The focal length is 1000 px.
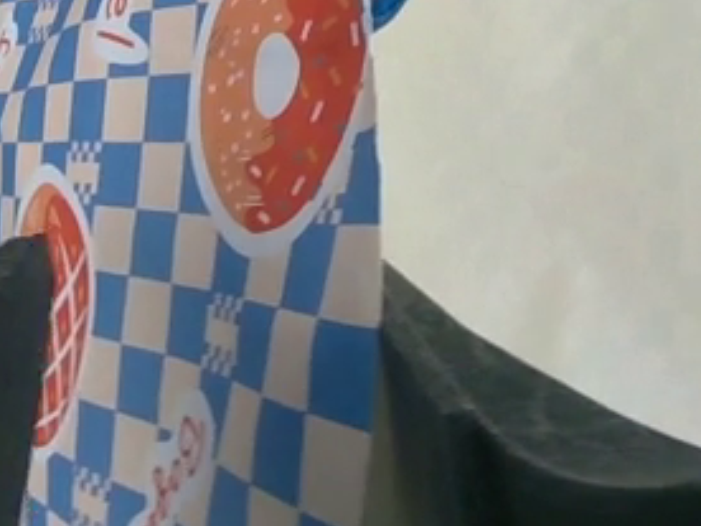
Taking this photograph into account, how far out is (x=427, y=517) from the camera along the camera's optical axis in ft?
0.30

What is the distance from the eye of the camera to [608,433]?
8.4 centimetres

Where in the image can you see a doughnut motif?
[278,74]

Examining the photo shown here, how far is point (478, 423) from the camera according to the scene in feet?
0.28

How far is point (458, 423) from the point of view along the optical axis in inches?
3.36

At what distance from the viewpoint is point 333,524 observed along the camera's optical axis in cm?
12.4

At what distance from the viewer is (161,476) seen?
0.15 metres

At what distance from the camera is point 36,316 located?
135 millimetres

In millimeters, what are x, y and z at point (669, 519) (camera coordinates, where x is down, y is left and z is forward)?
(12, -15, 50)

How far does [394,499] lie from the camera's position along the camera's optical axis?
10.7 centimetres
